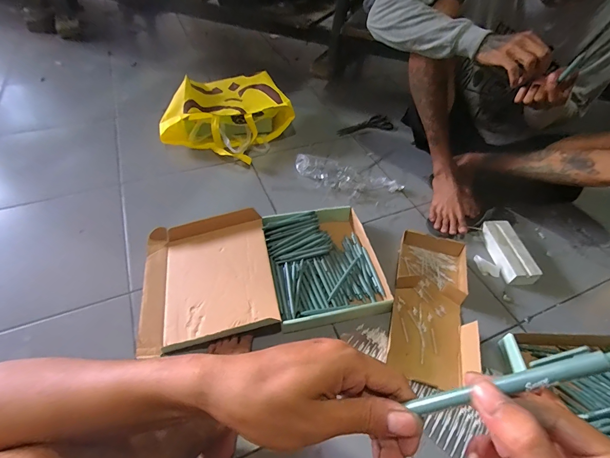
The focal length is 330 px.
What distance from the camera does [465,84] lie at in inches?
34.15

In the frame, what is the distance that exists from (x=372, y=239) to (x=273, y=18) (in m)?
1.267

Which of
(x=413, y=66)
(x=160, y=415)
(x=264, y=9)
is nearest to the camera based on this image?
(x=160, y=415)

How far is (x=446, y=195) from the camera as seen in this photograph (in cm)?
94.1

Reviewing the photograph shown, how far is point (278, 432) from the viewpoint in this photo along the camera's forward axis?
0.193 metres

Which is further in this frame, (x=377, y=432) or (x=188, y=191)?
(x=188, y=191)

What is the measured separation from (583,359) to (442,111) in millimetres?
857

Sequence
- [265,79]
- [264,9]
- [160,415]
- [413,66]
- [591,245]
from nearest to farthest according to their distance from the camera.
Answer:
[160,415] → [413,66] → [591,245] → [265,79] → [264,9]

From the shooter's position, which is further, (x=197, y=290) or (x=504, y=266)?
(x=504, y=266)

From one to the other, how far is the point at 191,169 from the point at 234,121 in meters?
0.230

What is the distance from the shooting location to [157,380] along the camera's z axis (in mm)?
212

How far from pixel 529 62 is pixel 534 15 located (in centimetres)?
25.6

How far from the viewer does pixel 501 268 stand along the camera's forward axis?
83.0cm

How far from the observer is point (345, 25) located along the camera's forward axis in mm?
1321

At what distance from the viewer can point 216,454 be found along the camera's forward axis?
523mm

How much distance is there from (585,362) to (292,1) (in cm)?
185.7

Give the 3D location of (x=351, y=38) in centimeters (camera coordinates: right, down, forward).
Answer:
(20.0, -80.9, 138.3)

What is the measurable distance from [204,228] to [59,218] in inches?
15.83

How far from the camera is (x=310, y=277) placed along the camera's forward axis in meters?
0.780

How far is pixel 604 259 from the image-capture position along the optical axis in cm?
89.4

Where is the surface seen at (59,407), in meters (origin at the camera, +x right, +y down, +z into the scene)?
(-0.168, 0.122, 0.222)

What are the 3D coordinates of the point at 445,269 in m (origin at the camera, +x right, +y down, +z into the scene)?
(0.359, 0.104, 0.831)
